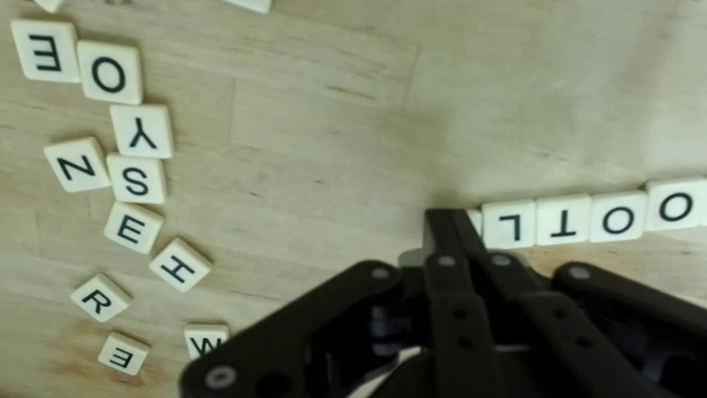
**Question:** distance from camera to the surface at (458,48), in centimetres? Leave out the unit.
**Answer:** 14.5

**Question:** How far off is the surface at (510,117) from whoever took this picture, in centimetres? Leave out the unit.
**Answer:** 15.4

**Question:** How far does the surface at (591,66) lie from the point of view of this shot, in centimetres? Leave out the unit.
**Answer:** 14.5

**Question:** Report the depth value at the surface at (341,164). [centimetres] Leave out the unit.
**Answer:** 16.7

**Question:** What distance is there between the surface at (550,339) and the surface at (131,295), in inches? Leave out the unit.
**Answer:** 6.9

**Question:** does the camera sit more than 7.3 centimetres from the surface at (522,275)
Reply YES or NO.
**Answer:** YES

